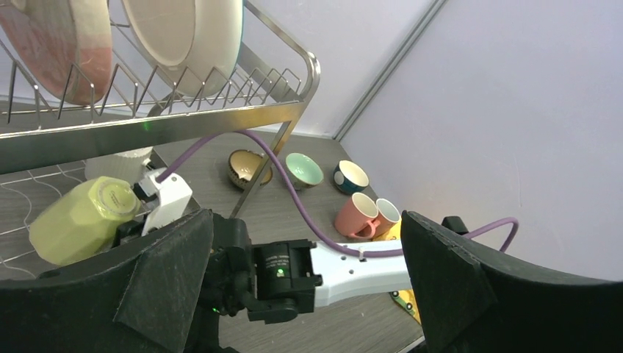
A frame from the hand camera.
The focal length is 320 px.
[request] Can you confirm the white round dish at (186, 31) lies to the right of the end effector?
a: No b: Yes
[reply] a
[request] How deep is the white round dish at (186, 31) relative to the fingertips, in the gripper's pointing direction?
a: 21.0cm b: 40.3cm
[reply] a
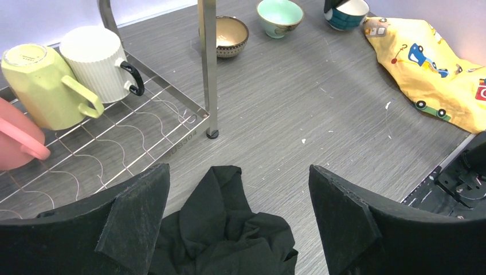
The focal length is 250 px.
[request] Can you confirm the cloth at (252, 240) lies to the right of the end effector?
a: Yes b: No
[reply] a
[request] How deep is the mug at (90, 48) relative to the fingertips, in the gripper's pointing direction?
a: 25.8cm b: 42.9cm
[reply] a
